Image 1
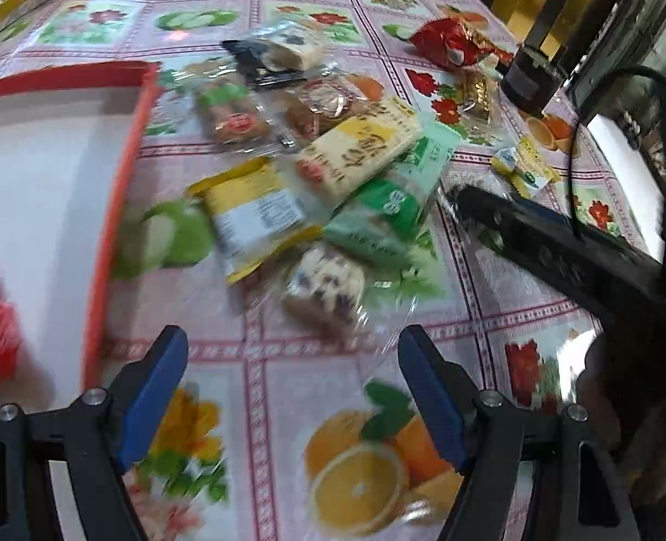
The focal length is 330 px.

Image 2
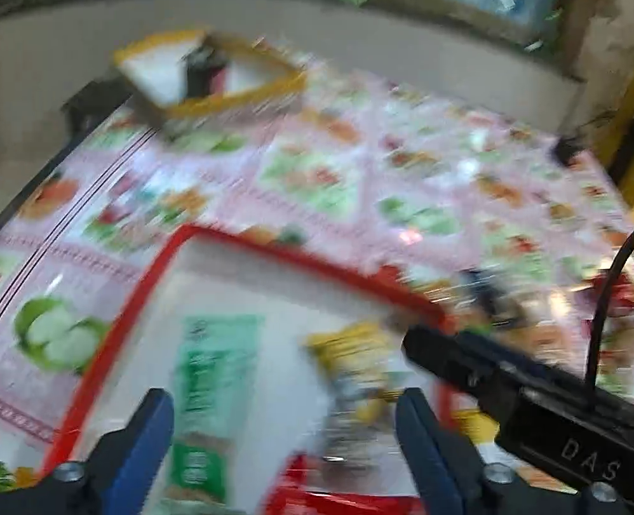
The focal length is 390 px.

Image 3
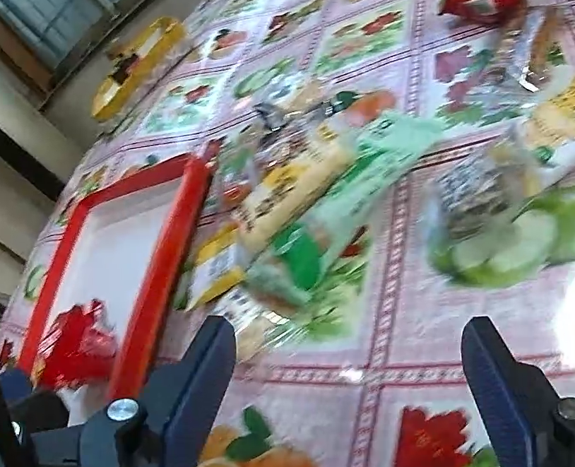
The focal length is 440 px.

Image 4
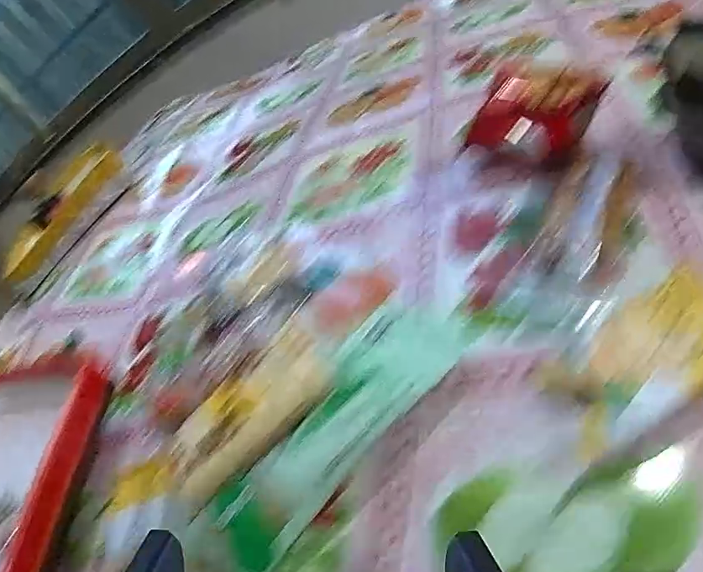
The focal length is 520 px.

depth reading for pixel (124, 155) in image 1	11.7 cm.
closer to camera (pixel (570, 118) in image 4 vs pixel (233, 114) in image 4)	Pixel (570, 118) in image 4.
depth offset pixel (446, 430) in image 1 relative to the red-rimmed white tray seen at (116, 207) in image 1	-3.4 cm.
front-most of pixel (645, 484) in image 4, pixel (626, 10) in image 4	Pixel (645, 484) in image 4.
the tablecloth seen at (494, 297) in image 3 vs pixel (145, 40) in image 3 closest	The tablecloth seen at (494, 297) in image 3.
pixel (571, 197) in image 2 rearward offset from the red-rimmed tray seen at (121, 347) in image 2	33.3 cm.
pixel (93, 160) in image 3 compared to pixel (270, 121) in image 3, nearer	Pixel (270, 121) in image 3.
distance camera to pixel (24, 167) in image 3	177.3 cm.
